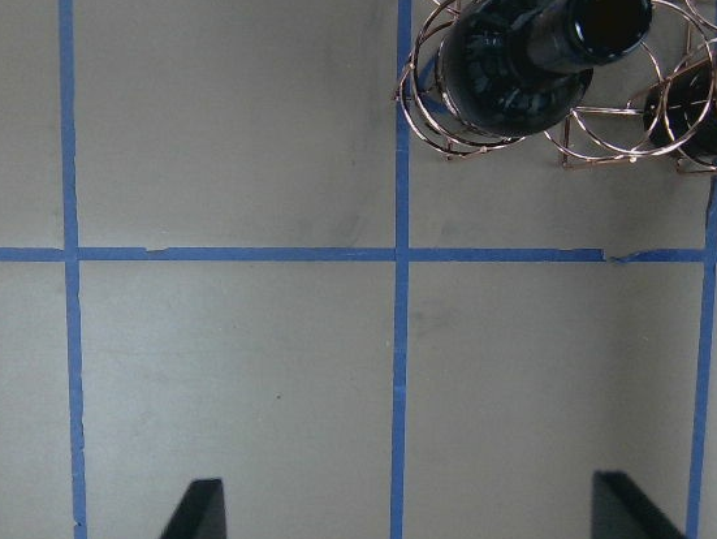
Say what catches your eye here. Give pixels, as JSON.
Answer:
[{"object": "basket", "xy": [419, 85]}]

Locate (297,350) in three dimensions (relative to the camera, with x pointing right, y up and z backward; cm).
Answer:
(-4.6, -6.2, -45.8)

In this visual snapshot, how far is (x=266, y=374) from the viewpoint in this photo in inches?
18.08

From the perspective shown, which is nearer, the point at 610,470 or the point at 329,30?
the point at 329,30

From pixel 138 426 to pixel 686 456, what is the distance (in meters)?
0.429

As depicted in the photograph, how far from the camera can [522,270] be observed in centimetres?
45.5

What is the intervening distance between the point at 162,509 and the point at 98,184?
25.3 centimetres

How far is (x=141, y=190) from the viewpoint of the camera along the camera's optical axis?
441 mm

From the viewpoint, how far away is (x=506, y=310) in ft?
1.504

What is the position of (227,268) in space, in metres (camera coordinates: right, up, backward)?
(-0.098, 0.001, -0.449)

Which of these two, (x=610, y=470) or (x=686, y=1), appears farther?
(x=610, y=470)

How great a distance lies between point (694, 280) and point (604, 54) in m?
0.331

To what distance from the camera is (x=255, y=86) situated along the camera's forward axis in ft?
1.426

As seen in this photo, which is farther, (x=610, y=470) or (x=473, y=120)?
(x=610, y=470)

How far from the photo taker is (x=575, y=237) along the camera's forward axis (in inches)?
17.85

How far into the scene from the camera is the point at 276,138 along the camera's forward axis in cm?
44.0

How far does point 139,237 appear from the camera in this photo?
44.5 cm

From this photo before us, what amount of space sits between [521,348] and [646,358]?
0.099m
